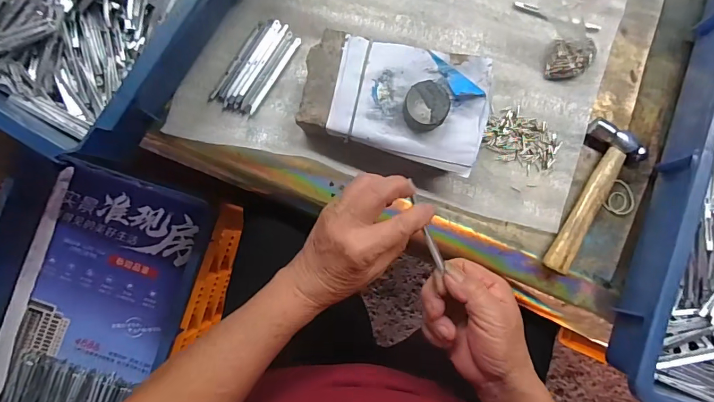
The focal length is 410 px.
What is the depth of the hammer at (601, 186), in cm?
41.0
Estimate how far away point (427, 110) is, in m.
0.35
